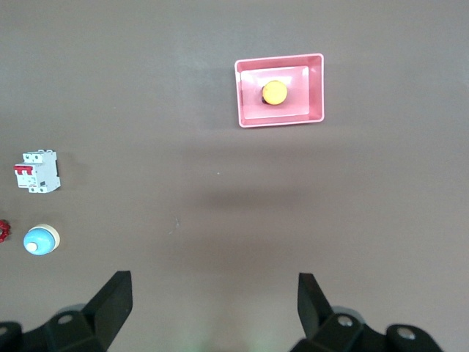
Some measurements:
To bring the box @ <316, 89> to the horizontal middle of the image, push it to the left.
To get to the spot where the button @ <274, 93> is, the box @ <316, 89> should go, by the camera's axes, 78 millimetres left, 19 millimetres down and 38 millimetres back.
